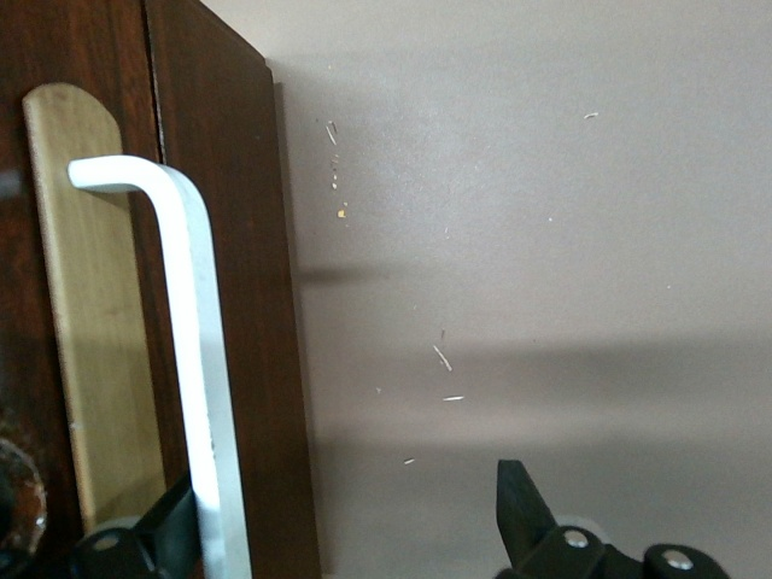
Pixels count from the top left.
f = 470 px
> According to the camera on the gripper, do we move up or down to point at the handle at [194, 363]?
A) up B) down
A
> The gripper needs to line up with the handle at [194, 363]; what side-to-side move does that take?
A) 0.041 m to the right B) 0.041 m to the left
B
